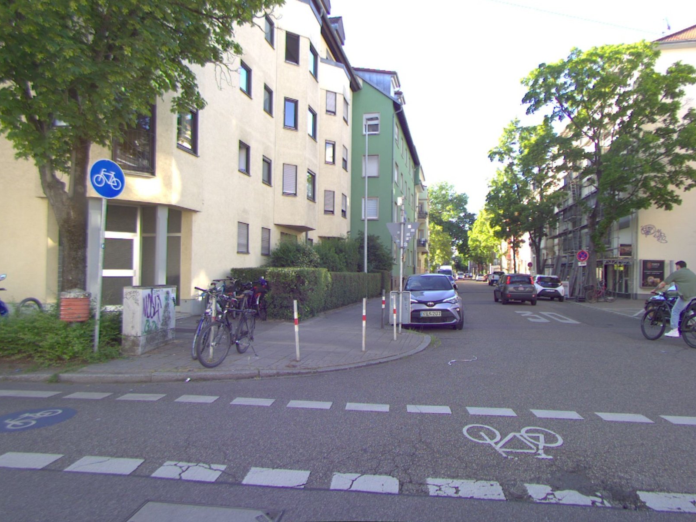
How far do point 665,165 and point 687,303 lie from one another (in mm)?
20304

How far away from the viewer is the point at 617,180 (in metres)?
21.6

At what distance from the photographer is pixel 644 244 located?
25015 mm

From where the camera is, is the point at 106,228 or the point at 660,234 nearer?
the point at 106,228

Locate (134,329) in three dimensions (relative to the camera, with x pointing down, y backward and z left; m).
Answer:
(1.06, -7.03, 3.47)

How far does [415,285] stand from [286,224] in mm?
7613

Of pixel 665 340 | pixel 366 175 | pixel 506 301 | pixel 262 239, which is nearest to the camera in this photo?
pixel 665 340

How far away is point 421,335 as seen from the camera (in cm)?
977

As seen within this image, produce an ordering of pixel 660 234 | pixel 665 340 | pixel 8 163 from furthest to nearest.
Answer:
pixel 660 234 → pixel 8 163 → pixel 665 340

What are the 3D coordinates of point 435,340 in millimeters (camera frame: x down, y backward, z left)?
(1661, -9213, -1891)

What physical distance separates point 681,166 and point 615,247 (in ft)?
17.3

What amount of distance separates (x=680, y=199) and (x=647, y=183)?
203 inches

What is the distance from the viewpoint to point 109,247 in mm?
12353

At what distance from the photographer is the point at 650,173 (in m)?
22.4

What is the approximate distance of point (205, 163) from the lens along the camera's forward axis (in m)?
13.0

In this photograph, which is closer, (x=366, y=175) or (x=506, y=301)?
(x=506, y=301)

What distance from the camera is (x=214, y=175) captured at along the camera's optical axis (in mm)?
13472

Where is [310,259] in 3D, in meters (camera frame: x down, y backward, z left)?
(-0.08, -16.92, 1.46)

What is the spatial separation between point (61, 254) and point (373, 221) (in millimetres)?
24526

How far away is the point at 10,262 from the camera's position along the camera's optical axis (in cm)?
1036

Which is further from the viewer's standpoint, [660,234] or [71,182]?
[660,234]

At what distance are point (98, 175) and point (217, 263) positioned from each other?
7.06m

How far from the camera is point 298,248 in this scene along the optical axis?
1678 cm
